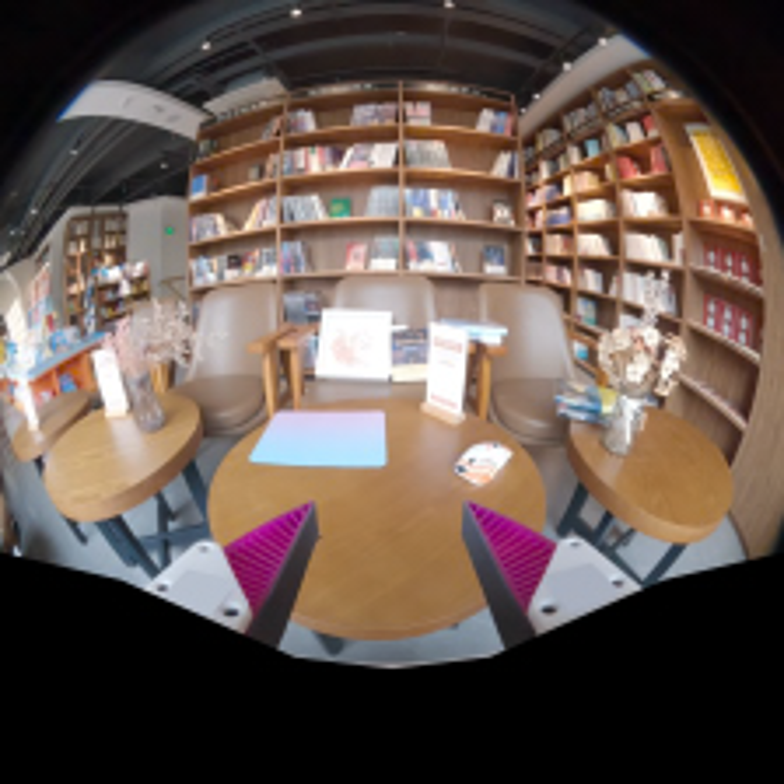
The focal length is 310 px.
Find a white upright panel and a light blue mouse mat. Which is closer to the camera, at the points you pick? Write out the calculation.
White upright panel: at (355, 344), depth ≈ 120.2 cm
Light blue mouse mat: at (323, 439), depth ≈ 60.4 cm
Depths: 60.4 < 120.2
Closer: light blue mouse mat
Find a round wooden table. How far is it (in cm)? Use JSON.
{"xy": [386, 526], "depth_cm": 40.4}
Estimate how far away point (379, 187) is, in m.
1.710
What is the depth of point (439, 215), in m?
1.792
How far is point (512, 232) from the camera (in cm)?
199.7
